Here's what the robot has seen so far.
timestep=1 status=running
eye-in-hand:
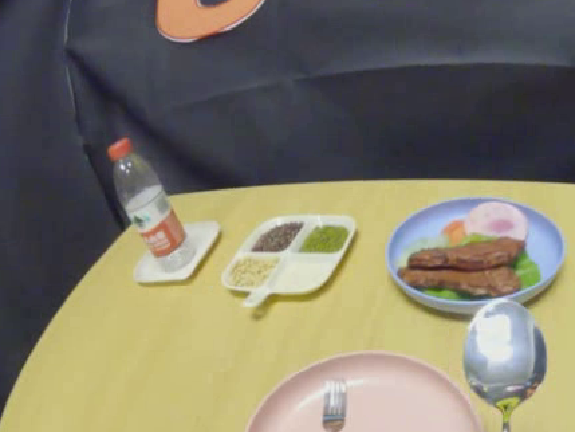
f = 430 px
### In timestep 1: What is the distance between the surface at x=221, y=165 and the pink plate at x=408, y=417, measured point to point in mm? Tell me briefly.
Straight line: 777 millimetres.

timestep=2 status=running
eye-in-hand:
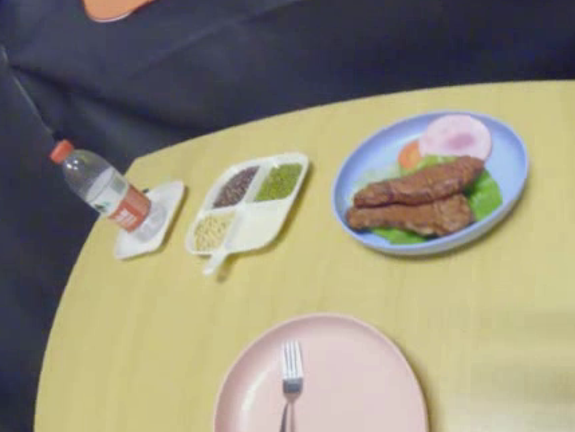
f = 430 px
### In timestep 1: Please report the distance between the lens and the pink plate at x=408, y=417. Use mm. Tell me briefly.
Roughly 306 millimetres from the viewpoint.

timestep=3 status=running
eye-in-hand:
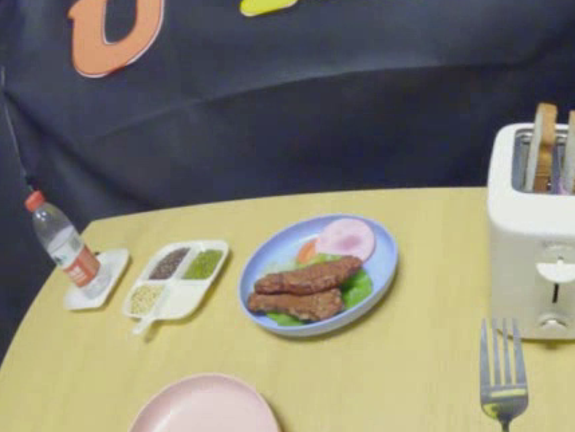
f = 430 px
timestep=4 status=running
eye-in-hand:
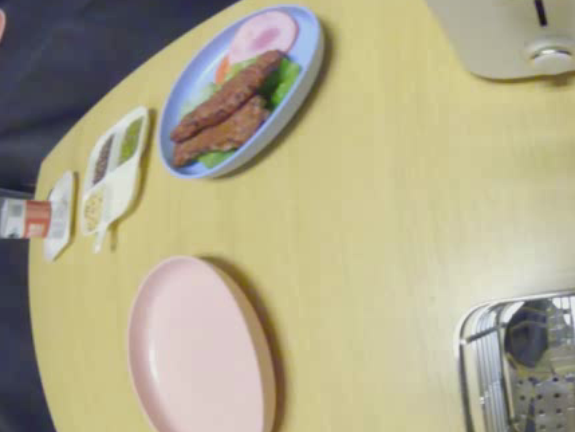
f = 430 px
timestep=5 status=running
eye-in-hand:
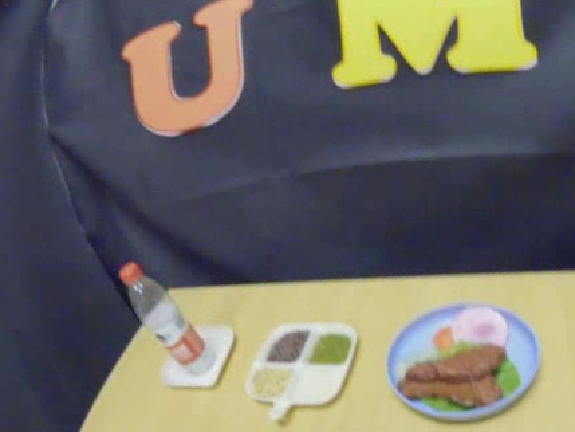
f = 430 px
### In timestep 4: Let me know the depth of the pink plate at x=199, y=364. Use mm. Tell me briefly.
It's 396 millimetres away.

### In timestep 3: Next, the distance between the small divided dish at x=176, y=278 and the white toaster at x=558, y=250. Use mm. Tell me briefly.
Roughly 534 millimetres.

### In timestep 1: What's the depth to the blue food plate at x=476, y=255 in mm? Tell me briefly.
Somewhere near 415 millimetres.

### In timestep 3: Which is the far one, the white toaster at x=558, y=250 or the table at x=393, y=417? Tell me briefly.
I think the table.

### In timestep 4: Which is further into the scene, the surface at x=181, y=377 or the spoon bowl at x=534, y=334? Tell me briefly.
I'd go with the surface at x=181, y=377.

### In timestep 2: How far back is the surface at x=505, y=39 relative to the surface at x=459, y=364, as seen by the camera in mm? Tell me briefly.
It's 279 millimetres deeper.

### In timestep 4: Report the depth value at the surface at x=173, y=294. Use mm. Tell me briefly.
Its depth is about 431 millimetres.

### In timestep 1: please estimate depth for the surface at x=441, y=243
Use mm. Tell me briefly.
490 millimetres, roughly.

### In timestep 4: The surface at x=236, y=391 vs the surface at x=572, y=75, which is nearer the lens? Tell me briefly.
It's the surface at x=572, y=75.

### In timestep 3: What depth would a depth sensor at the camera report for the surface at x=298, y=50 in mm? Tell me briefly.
735 millimetres from the camera.

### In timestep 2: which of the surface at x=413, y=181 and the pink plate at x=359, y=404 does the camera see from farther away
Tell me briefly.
The surface at x=413, y=181 lies farther out.

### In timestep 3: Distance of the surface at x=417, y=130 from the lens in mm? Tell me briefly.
It's 738 millimetres away.

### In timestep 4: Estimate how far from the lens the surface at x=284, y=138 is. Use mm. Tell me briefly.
392 millimetres from the camera.

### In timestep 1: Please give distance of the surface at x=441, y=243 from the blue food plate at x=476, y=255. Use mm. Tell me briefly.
I get 76 millimetres.

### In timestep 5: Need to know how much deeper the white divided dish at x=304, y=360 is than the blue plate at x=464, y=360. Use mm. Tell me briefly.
I'd say 135 millimetres.

